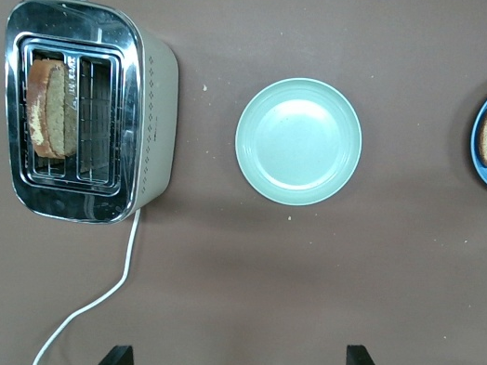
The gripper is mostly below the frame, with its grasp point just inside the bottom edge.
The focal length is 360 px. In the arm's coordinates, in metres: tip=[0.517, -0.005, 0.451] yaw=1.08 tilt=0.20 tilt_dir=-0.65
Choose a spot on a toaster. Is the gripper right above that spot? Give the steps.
Toaster: pixel (154, 110)
Where the gripper would land: (266, 178)
Offset right in the image ≈ -0.138 m
Offset up in the image ≈ 0.110 m
Image right, in the arm's axes = (cos(yaw), sin(yaw)) = (cos(1.08), sin(1.08)) = (0.471, 0.882)
Image up, in the arm's axes = (-sin(yaw), cos(yaw)) = (-0.882, 0.471)
Move = offset right × image right + offset up × image up = -0.138 × (0.471, 0.882) + 0.110 × (-0.882, 0.471) = (-0.162, -0.070) m
Target = tip + move = (0.517, -0.005) + (-0.162, -0.070) = (0.355, -0.075) m
Length of the move = √((-0.162)² + (-0.070)²) = 0.176 m
Lined up (within 0.02 m)? 0.176 ≥ 0.02, so no
